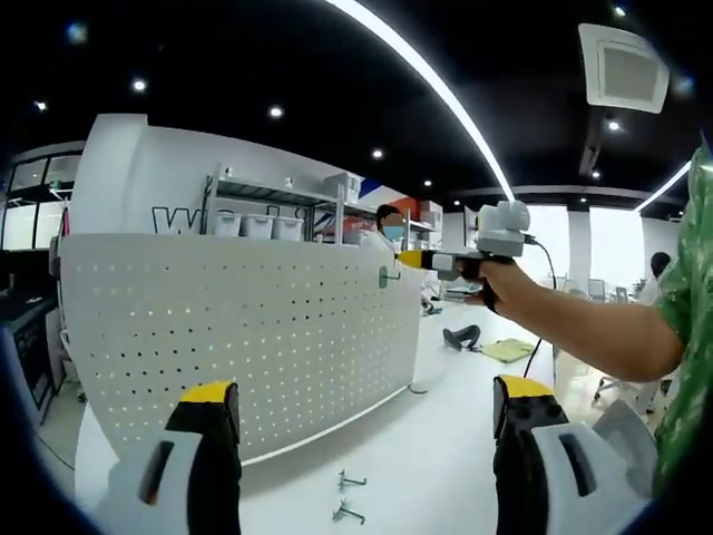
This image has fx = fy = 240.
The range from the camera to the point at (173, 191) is 179.3 cm.
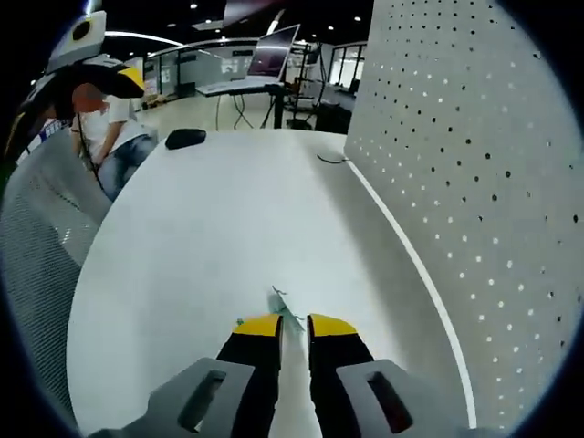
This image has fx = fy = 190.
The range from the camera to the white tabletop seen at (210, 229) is 20.0 cm.
